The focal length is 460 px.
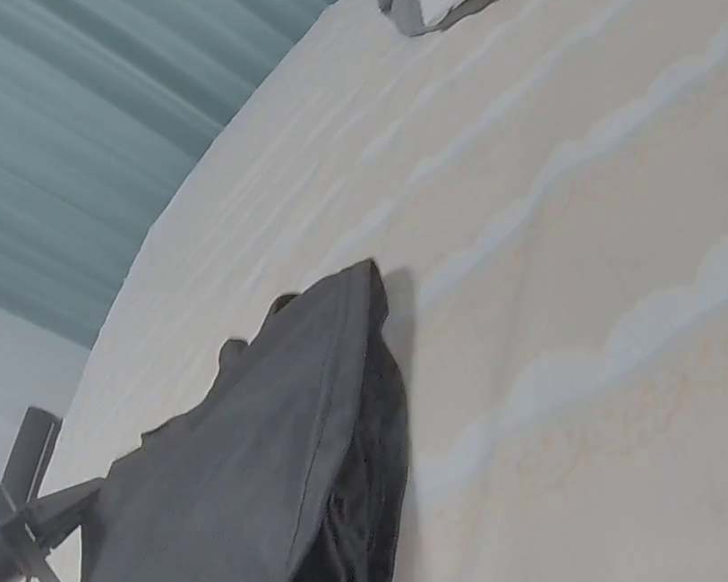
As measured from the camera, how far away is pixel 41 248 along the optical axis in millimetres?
2008

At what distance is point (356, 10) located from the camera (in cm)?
74.4

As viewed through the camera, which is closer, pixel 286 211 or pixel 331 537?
pixel 331 537

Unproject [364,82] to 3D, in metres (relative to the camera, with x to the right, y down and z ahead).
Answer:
(-0.001, -0.190, 0.421)

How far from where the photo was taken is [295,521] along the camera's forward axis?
0.420ft

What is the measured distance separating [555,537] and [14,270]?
269.2 cm

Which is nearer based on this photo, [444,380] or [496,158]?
[444,380]

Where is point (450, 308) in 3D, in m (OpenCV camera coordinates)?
(0.031, 0.006, 0.166)

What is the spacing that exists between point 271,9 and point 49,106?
90.7 centimetres

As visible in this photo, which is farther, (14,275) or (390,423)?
(14,275)

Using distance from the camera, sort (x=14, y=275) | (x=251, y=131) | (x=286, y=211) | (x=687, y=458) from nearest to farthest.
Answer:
1. (x=687, y=458)
2. (x=286, y=211)
3. (x=251, y=131)
4. (x=14, y=275)

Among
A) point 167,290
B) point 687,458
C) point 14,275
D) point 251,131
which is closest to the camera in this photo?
point 687,458

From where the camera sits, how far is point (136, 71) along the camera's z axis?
1.530m

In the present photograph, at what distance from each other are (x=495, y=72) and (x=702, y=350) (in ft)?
0.653

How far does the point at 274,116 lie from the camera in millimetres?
711

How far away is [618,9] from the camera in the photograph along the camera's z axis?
0.625 ft

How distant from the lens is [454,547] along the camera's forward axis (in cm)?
11.0

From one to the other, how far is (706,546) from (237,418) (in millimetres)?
177

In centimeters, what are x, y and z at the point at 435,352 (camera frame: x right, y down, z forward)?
(2.5, 2.1, 15.9)

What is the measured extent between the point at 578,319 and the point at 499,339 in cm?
2.6

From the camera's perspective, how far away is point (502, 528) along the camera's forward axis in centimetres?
10.3

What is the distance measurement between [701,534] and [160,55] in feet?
6.041

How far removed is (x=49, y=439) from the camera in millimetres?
2091
